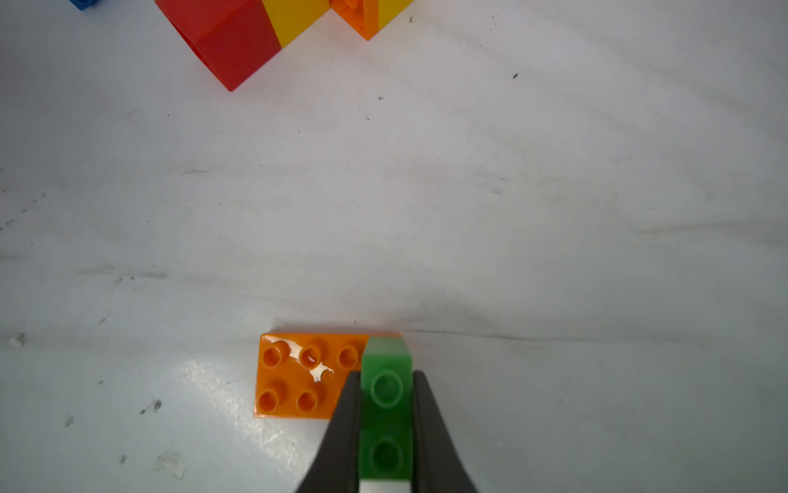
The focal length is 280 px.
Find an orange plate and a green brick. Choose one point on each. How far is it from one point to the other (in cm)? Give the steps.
Orange plate: at (305, 363), depth ≈ 11.5 cm
Green brick: at (387, 362), depth ≈ 8.5 cm
Difference across the image ≈ 3.6 cm
Depth difference = 11.5 − 8.5 = 3.0 cm
Total distance = √(difference across the image² + depth difference²) = √(3.6² + 3.0²) = 4.7 cm
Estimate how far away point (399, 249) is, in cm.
13.7
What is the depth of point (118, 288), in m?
0.134
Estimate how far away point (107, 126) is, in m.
0.150
